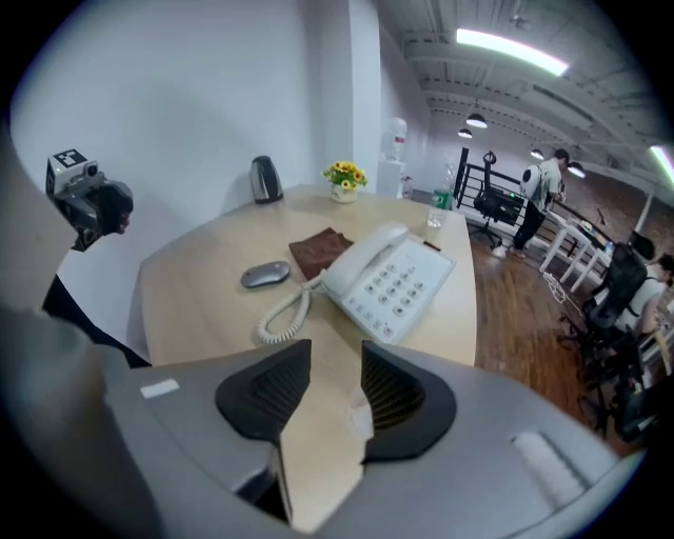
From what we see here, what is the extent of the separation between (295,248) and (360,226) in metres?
0.226

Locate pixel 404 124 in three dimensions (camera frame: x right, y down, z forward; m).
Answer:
(0.698, -1.460, 1.263)

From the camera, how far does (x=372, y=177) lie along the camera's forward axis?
4.592 ft

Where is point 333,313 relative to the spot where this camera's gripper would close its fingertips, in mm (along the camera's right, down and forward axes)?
(-1, 30, 156)

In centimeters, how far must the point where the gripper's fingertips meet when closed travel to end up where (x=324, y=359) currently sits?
12.7

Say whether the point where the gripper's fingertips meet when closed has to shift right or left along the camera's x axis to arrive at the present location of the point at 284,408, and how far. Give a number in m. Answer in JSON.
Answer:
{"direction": "left", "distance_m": 0.022}

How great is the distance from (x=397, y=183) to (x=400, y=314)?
1.784 m

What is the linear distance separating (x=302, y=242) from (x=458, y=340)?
396mm

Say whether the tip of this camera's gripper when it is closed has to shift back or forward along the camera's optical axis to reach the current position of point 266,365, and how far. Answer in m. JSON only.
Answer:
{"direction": "back", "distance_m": 0.047}

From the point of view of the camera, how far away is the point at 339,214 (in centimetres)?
58.0

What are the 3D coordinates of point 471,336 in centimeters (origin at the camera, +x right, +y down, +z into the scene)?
(22.5, 12.2, 20.8)

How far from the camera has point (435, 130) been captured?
3294 millimetres

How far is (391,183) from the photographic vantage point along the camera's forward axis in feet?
5.269

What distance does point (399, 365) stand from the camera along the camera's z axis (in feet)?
0.228

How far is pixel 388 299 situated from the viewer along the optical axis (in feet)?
0.777

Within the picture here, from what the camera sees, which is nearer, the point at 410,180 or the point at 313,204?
the point at 313,204

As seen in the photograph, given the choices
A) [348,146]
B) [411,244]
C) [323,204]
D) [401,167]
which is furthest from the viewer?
[401,167]

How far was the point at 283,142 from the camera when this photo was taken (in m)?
0.796

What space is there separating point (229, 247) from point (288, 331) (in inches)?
14.35

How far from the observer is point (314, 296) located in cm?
28.9

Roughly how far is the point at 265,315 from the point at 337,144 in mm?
1240

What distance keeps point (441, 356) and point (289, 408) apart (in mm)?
227

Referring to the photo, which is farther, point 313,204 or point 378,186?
point 378,186

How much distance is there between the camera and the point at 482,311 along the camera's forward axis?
1106mm

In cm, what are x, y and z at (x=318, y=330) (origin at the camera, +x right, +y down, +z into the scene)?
(-3.1, 10.4, 24.0)

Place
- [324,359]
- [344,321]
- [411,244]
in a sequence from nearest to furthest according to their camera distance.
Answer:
[324,359], [344,321], [411,244]

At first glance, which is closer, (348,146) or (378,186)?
(348,146)
